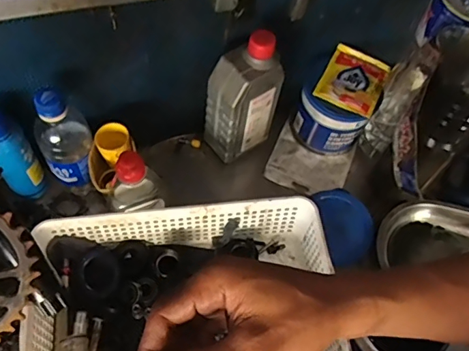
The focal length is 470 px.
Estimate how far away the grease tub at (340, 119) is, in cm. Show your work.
Edge pixels: (361, 52), (312, 151)
Real size ≈ 15.5 cm
Size in pixels = √((361 − 312)² + (151 − 52)²) = 110 px
Depth = focal length × real size / size in pixels = 470 × 15.5 / 110 = 66.2 cm
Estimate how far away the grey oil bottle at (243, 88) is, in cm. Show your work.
Edge pixels: (260, 29), (223, 162)
Real size ≈ 17.6 cm
Size in pixels = √((260 − 223)² + (162 − 29)²) = 138 px
Depth = focal length × real size / size in pixels = 470 × 17.6 / 138 = 59.9 cm
